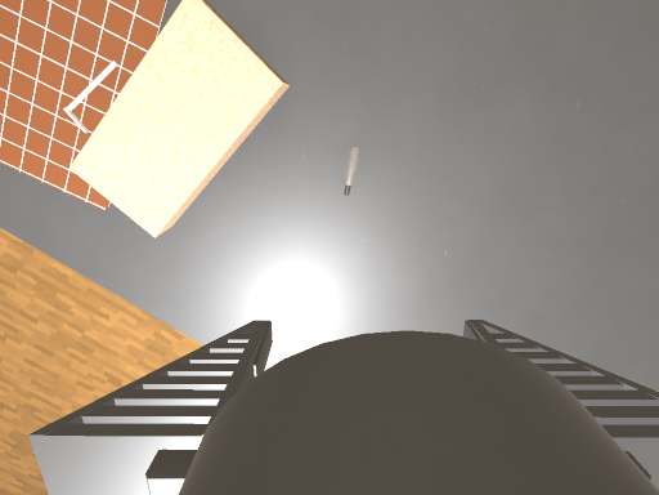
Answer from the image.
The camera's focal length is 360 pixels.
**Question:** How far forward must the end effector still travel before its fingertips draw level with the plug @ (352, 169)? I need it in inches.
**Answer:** Around 10.2 in to go.

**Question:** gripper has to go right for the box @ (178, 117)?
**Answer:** No.

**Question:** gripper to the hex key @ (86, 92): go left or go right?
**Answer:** I'm going with left.

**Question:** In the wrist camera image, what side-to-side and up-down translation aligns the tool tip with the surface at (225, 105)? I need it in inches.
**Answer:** It needs 4.2 in left and 3.2 in up.

